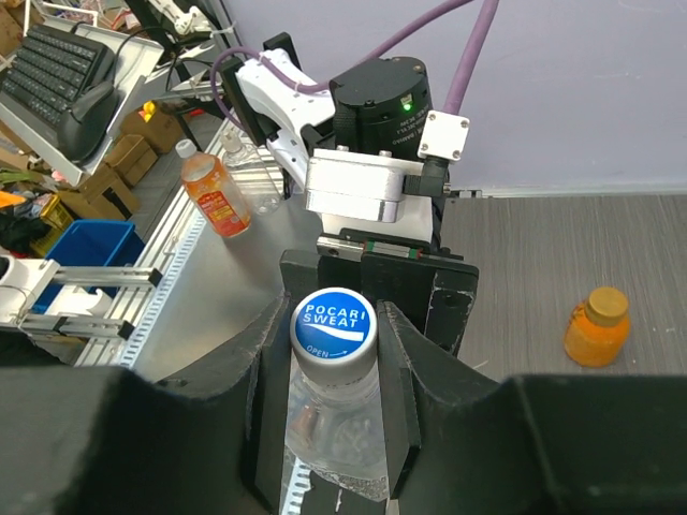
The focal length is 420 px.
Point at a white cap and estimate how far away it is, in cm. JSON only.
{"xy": [335, 319], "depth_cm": 12.9}
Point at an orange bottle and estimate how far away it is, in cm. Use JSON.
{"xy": [597, 332], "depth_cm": 47.3}
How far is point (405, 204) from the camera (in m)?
0.20
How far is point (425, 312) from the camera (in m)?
0.23
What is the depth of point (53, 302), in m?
0.89
